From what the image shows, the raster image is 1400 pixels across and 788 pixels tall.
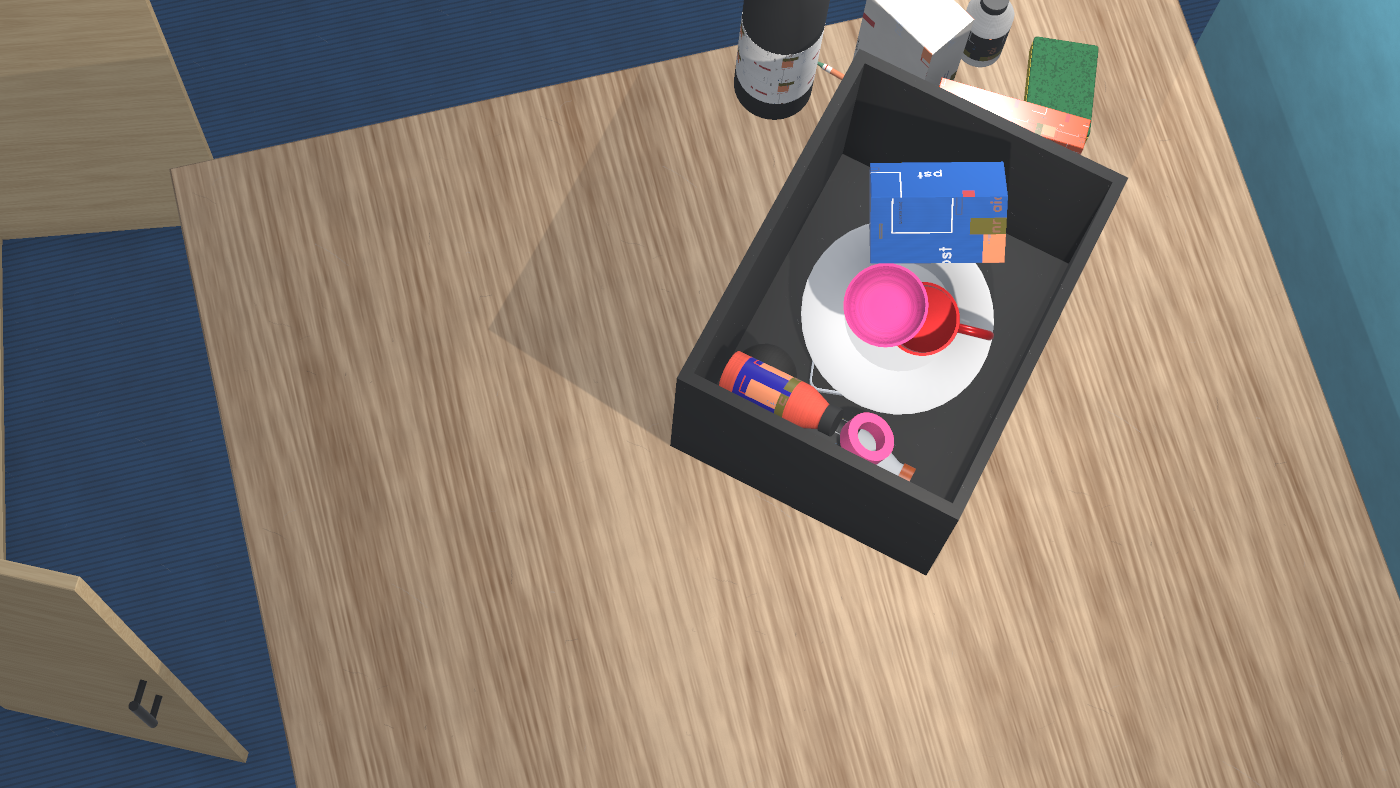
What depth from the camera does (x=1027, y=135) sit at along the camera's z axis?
7.163ft

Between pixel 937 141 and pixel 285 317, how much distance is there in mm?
715

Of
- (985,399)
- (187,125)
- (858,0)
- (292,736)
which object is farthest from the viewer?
(858,0)

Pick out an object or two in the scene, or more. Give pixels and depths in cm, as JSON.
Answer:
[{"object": "bottle", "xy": [780, 394], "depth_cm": 214.3}]

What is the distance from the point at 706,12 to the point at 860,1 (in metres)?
0.231

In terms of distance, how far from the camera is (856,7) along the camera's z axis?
10.657 ft

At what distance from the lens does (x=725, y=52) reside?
2444mm

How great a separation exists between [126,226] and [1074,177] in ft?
4.833

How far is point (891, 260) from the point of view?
2166 mm

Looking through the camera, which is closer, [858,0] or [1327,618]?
[1327,618]

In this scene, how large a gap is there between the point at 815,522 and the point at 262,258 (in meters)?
0.657

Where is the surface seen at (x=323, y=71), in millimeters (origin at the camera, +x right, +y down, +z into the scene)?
(-549, -470, 3178)

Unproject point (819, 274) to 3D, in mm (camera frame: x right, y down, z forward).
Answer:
(126, -126, 2294)

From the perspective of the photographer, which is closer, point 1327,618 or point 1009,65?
point 1327,618

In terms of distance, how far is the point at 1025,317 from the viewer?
2.354 metres

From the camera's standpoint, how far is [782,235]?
88.13 inches

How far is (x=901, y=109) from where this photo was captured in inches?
88.59

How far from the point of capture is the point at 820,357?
2310 millimetres
